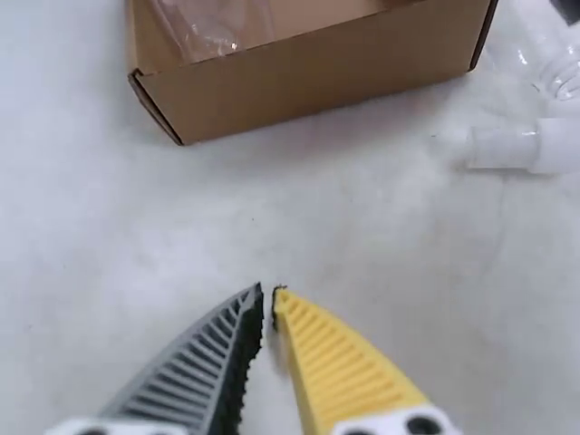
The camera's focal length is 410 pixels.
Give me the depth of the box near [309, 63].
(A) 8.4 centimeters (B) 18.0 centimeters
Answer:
B
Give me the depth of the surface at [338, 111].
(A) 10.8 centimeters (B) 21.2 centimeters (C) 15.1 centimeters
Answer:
B
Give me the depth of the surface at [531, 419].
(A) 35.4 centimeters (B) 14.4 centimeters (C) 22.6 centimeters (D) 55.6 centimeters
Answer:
B
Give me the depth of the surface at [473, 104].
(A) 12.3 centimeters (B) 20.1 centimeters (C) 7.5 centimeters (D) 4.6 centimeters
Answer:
B
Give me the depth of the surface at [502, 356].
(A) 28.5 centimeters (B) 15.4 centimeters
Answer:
B
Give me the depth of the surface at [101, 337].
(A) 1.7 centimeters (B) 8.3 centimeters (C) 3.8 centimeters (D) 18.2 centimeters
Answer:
D
